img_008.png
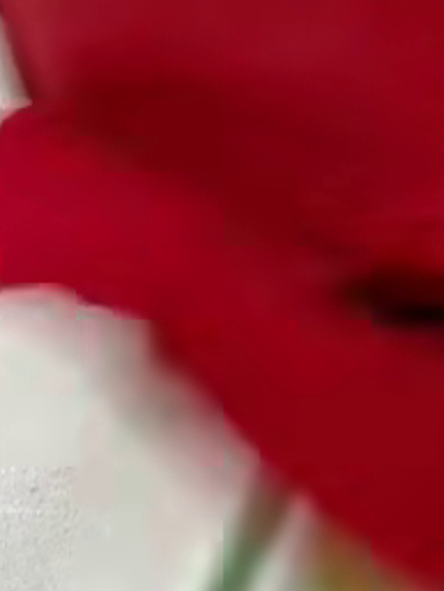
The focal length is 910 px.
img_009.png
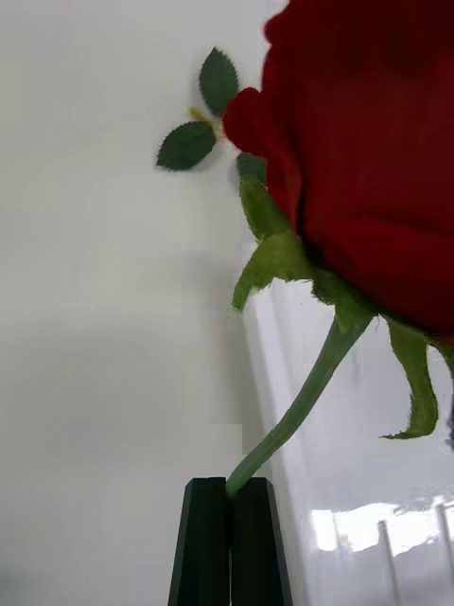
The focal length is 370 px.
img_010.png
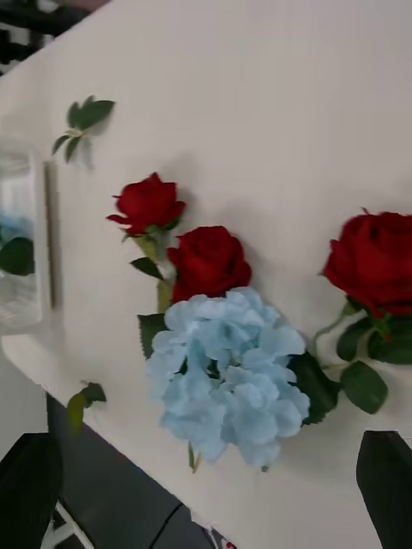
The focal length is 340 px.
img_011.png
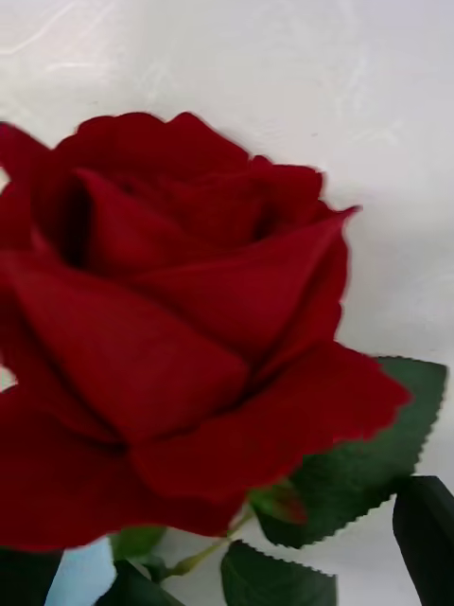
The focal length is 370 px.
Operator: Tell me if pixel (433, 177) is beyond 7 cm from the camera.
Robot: Yes.
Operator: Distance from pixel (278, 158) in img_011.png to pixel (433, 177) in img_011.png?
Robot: Approx. 3.9 cm.
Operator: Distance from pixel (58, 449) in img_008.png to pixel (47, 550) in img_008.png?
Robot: Approx. 1.2 cm.
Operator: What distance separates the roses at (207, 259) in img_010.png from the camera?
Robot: Approx. 33.5 cm.
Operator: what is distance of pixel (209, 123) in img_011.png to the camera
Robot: Approx. 9.6 cm.
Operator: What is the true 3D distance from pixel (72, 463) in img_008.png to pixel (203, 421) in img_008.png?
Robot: Approx. 1.5 cm.
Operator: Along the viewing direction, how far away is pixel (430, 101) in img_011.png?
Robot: Approx. 8.8 cm.
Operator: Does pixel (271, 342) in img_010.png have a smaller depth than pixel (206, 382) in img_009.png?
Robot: No.
